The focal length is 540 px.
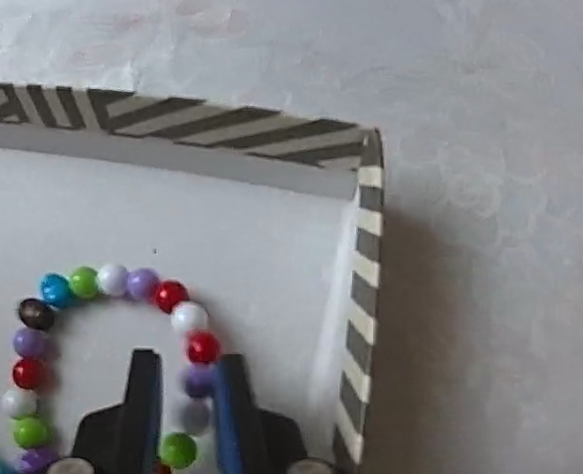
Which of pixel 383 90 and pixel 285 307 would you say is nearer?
pixel 285 307

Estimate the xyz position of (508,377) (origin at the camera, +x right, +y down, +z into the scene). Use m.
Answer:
(0.066, 0.041, 0.149)

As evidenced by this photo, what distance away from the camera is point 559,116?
173mm

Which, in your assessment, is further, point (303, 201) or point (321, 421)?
point (303, 201)

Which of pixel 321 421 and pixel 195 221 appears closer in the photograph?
pixel 321 421

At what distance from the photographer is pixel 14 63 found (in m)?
0.17

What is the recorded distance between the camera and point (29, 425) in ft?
0.43

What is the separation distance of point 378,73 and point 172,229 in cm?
8.5

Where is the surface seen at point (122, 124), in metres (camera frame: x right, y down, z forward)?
(-0.050, -0.034, 0.152)

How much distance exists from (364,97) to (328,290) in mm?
65

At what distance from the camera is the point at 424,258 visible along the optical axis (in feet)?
0.54

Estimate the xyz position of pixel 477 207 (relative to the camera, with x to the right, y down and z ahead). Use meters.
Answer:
(0.061, -0.009, 0.169)

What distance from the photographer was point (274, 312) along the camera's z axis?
0.503 ft

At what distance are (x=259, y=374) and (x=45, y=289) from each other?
0.07 metres

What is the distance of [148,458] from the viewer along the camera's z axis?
8.5cm

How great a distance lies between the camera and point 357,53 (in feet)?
0.57

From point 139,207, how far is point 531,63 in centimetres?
14.5

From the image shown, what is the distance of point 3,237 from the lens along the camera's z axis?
15.8 cm

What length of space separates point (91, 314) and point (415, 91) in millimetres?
126

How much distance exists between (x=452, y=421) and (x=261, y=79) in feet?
0.40

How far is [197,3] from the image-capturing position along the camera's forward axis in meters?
0.17
